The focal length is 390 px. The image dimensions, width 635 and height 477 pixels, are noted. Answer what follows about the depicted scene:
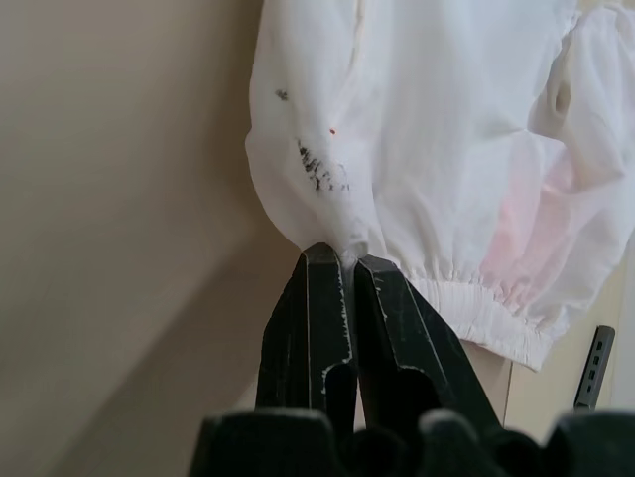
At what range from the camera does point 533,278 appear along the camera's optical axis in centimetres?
19.7

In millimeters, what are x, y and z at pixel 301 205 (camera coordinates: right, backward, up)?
(-3, -87, 7)

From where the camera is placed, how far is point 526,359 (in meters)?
0.203

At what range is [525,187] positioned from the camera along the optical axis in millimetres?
190

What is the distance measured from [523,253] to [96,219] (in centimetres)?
18.7

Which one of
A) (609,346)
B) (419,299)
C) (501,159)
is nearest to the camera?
(419,299)

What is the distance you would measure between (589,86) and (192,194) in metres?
0.227

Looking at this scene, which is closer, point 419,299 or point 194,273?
point 419,299

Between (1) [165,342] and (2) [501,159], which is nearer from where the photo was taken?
(1) [165,342]

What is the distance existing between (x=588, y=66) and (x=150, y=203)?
24.2cm

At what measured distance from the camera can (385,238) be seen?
11.6cm

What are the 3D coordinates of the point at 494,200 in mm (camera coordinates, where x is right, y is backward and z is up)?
(74, -160, 15)

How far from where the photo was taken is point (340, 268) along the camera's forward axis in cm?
7.9

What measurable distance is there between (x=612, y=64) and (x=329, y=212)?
242 millimetres

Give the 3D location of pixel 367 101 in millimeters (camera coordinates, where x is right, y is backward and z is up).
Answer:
(15, -107, 37)

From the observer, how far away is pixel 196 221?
0.098m

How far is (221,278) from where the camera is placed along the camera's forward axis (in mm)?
104

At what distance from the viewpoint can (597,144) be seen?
21.2 centimetres

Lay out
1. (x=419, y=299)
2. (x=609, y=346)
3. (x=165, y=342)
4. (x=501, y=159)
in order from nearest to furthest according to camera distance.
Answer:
(x=419, y=299), (x=165, y=342), (x=501, y=159), (x=609, y=346)

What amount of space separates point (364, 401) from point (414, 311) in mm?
20

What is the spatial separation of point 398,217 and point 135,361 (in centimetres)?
8.1

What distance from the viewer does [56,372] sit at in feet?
0.270
